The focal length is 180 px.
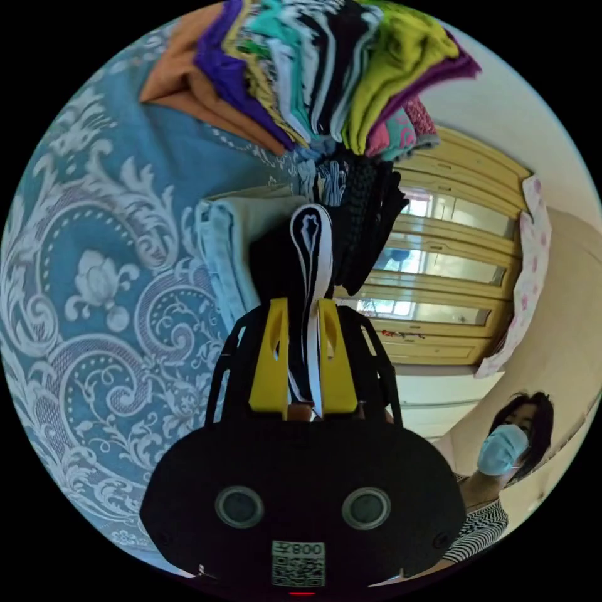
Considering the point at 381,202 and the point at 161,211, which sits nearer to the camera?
the point at 161,211

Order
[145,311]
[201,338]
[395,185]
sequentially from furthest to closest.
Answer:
1. [395,185]
2. [201,338]
3. [145,311]

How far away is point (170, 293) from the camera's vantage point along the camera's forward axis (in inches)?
7.80

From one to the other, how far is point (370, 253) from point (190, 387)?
786mm

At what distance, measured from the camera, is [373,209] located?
0.613m

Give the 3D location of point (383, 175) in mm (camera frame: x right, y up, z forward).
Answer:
(317, 521, 539)

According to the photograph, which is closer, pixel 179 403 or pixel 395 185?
pixel 179 403

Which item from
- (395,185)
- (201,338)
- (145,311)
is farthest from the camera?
(395,185)

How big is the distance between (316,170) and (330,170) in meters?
0.061

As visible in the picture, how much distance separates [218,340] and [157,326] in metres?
0.126

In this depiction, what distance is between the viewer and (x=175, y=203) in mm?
181

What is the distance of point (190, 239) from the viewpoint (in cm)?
22.0

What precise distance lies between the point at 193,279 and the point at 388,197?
0.735m

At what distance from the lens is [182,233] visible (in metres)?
0.203

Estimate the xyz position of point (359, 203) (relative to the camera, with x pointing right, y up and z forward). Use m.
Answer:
(0.217, 0.402, 0.597)

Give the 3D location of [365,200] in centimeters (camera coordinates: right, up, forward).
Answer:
(24.8, 42.3, 60.4)

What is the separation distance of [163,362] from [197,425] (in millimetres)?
139

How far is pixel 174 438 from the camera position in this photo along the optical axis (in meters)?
0.181

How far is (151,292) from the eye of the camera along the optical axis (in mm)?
170

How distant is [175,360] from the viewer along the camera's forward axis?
0.207 metres

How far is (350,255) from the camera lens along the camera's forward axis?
0.736 meters

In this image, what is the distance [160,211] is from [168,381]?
0.754 feet

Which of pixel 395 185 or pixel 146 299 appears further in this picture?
pixel 395 185
